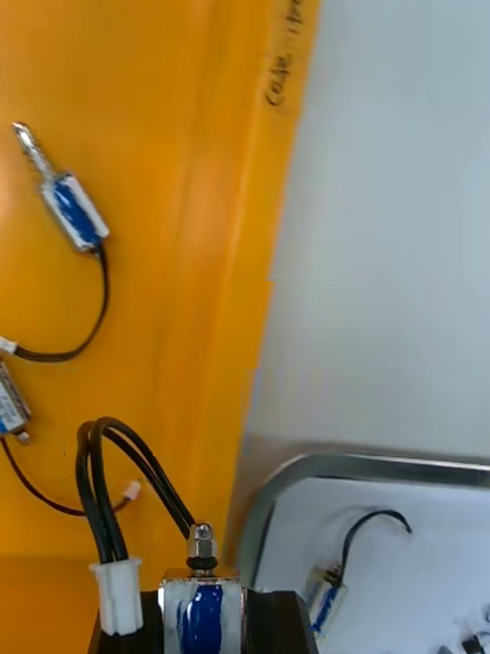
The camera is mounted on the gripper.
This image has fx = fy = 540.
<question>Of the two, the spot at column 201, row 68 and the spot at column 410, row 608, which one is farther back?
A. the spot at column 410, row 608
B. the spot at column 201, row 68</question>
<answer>A</answer>
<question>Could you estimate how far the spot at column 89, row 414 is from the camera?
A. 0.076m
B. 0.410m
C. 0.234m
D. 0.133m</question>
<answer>C</answer>
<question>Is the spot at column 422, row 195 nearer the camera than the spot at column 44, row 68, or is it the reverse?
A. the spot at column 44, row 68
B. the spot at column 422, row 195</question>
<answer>A</answer>
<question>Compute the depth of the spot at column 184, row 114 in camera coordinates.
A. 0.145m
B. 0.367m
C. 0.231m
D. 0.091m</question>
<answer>C</answer>
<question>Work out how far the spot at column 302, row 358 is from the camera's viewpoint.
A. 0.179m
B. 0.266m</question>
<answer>B</answer>
